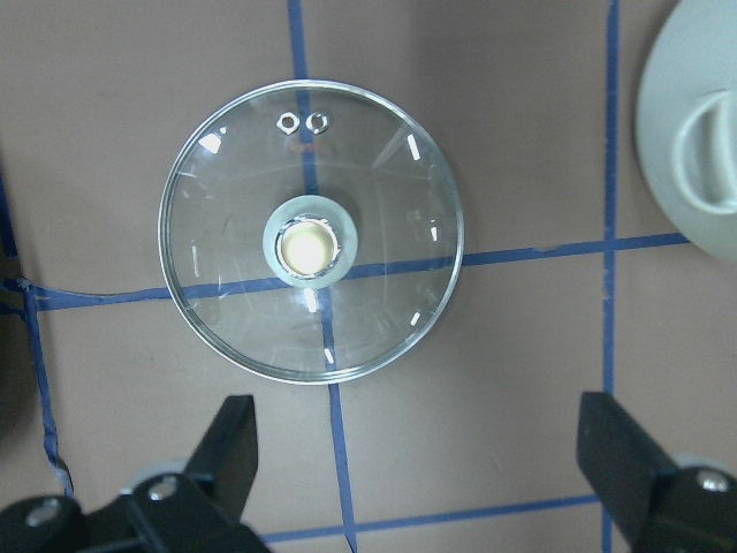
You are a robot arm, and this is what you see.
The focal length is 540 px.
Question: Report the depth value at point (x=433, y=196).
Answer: 0.43 metres

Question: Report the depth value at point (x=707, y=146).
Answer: 0.31 metres

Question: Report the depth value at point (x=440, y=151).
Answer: 0.42 metres

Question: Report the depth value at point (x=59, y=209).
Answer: 0.41 metres

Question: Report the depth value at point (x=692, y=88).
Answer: 0.37 metres

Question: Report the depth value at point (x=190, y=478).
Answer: 0.11 metres

